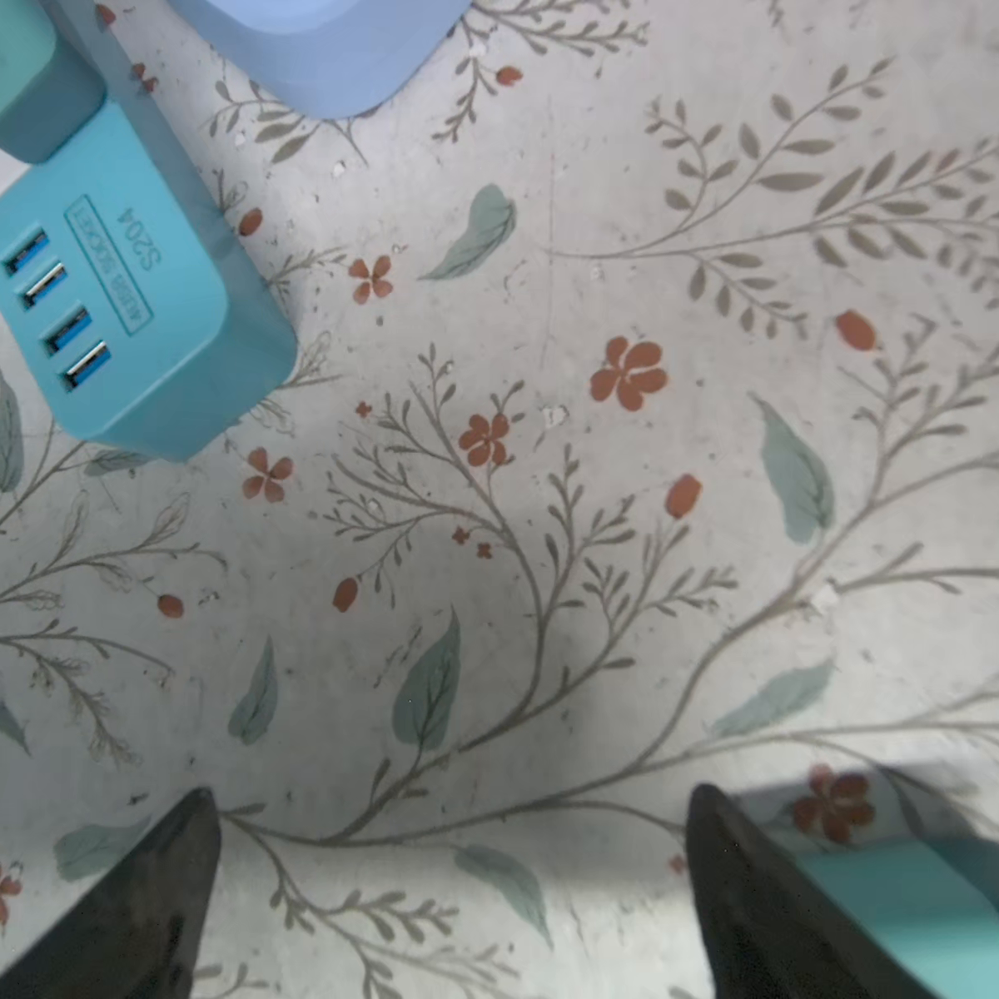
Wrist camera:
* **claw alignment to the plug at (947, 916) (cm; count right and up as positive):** +8.3, -1.2
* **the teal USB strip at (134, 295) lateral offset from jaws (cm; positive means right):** -6.7
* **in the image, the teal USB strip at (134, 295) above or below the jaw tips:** above
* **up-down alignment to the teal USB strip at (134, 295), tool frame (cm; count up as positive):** +7.0
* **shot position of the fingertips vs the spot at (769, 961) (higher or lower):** higher
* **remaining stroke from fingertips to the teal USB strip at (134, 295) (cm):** 6.8
